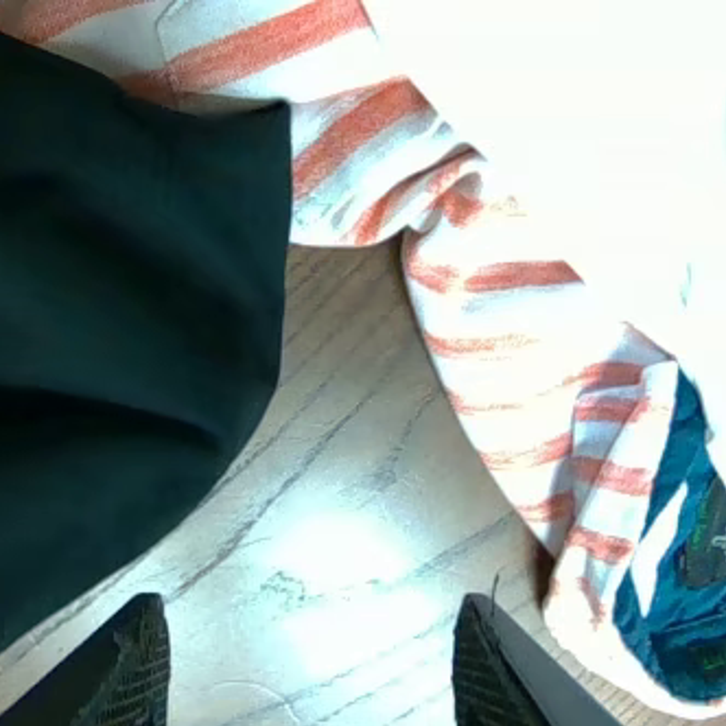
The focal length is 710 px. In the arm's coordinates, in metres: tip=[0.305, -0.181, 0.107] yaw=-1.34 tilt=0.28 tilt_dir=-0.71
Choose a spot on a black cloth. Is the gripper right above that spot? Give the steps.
Black cloth: pixel (79, 211)
Spot straight below the gripper: (229, 424)
Error right in the picture: about -0.034 m
Error up in the picture: about 0.055 m
Picture right, in the arm's axes = (cos(yaw), sin(yaw)) = (cos(-1.34), sin(-1.34)) = (0.229, -0.973)
Picture up, in the arm's axes = (-sin(yaw), cos(yaw)) = (0.973, 0.229)
Move = error right * picture right + error up * picture up = -0.034 * (0.229, -0.973) + 0.055 * (0.973, 0.229) = (0.046, 0.046) m
Goal = tip + move = (0.305, -0.181) + (0.046, 0.046) = (0.351, -0.135) m
Distance to move = sqrt(0.046^2 + 0.046^2) = 0.065 m
Lined up (within 0.02 m)? 0.065 >= 0.02, so no
